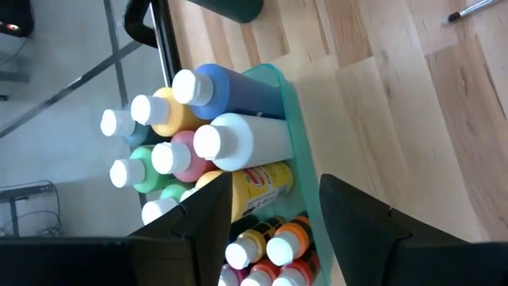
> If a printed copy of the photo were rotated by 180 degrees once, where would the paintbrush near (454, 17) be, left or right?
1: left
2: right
1: left
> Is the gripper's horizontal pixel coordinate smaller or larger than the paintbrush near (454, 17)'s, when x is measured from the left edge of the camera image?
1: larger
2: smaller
2: smaller
